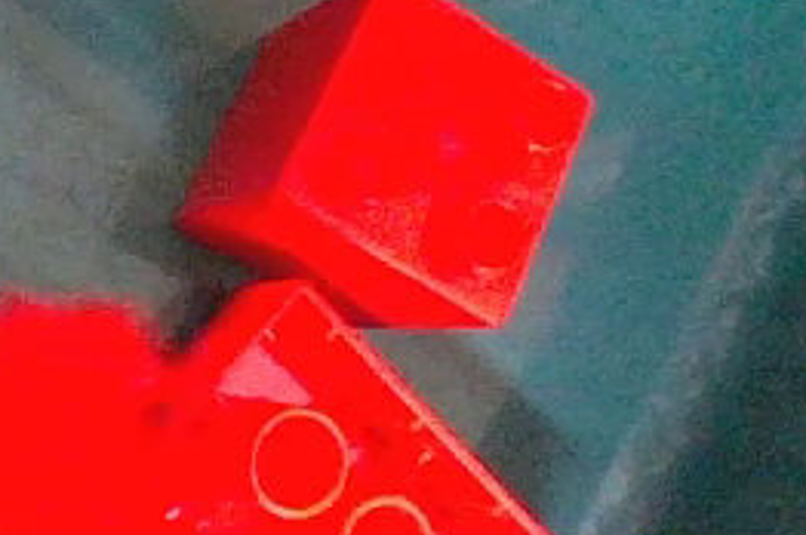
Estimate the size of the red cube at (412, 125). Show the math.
Actual size ≈ 3.7 cm
Endpoints: (329, 293), (469, 12)
Size in pixels = sqrt((469 - 329)^2 + (293 - 12)^2) = 314 px
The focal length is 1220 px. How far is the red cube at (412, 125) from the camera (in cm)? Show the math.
Depth = focal length * actual size / size in pixels = 1220 * 3.7 / 314 = 14.4 cm
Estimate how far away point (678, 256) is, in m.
0.20
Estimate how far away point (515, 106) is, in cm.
14.3
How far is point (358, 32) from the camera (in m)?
0.14
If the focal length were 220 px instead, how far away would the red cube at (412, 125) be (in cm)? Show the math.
Depth = focal length * actual size / size in pixels = 220 * 3.7 / 314 = 2.6 cm
